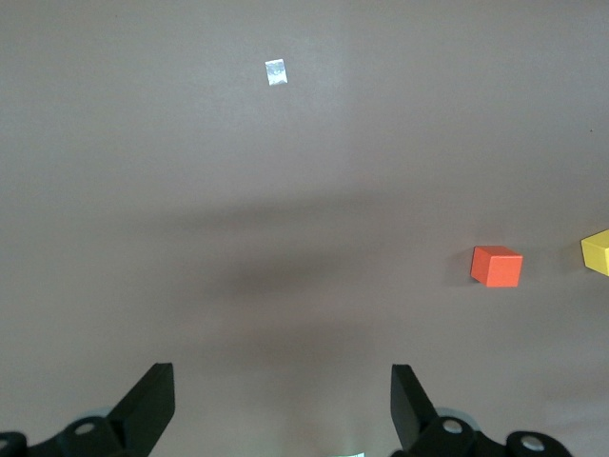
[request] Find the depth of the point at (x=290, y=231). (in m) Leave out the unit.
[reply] 0.540
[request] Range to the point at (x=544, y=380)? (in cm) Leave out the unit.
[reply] 65.7
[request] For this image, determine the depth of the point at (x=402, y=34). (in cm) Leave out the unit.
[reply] 48.3
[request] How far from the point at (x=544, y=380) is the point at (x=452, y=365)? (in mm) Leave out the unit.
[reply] 184
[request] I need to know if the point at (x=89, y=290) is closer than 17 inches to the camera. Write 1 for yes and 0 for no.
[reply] 0
